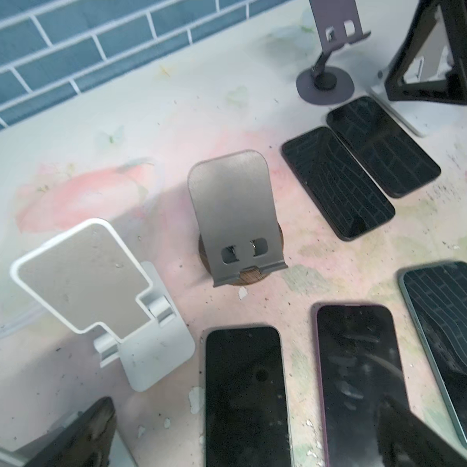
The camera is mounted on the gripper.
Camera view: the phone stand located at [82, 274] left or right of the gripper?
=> left
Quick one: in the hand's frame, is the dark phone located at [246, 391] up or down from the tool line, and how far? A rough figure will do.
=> down: 5 in
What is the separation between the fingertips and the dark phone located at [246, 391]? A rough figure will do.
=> 6 in
